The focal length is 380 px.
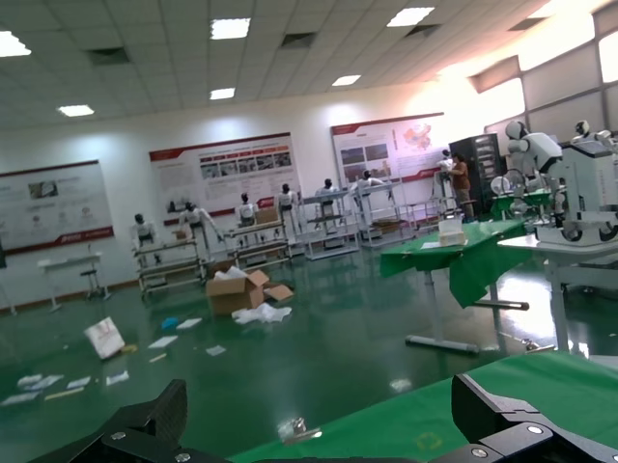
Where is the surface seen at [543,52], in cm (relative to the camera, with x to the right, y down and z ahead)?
(549.3, -411.6, 869.1)

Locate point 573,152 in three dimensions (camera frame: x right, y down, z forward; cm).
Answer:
(213.9, -61.7, 300.6)

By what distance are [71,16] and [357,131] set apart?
251.32 inches

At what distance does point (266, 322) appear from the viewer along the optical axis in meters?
3.961

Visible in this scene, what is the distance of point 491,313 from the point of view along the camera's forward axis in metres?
3.065

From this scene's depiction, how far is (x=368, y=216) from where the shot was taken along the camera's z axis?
8.456 m

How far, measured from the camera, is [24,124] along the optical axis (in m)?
7.745

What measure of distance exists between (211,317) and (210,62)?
14.683 feet

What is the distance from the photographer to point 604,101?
7.858 metres

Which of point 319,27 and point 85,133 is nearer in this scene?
point 319,27

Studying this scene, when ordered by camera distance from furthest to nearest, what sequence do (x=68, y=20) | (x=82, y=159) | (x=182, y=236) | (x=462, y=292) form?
(x=82, y=159) > (x=182, y=236) > (x=68, y=20) > (x=462, y=292)

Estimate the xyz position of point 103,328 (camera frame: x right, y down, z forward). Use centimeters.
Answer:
(-204.2, 99.6, 378.6)

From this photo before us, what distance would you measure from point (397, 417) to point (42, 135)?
374.41 inches

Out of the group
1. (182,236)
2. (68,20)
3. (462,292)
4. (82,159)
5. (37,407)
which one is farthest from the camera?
(82,159)

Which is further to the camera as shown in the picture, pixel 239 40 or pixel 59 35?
pixel 239 40

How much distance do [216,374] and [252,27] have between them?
497.9 centimetres

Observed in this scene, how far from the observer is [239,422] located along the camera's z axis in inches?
85.92

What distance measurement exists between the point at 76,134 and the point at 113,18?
4.179 metres

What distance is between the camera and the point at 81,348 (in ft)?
13.799

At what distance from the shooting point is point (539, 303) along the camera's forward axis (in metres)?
3.090

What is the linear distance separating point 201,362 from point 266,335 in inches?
25.82

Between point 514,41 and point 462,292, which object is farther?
point 514,41

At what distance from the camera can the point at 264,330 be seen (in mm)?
3715
